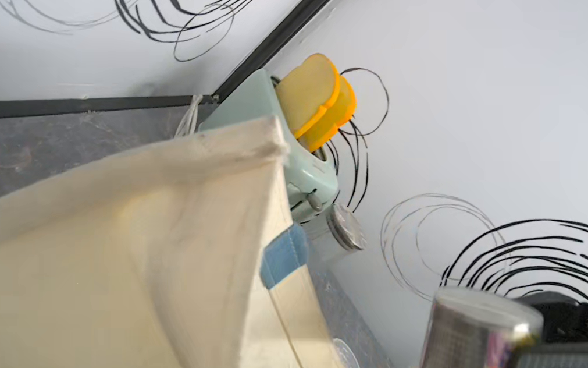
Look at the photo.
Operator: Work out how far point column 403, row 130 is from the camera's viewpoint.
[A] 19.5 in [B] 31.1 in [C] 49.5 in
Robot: [B] 31.1 in
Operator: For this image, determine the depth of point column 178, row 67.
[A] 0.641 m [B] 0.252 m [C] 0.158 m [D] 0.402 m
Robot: [A] 0.641 m
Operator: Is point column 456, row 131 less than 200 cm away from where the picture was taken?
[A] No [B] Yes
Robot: [B] Yes
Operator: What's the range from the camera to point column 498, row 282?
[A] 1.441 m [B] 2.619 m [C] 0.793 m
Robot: [C] 0.793 m
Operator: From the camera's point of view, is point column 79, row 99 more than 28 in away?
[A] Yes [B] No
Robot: [B] No
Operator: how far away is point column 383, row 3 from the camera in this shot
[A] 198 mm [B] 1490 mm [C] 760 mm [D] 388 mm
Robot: [C] 760 mm
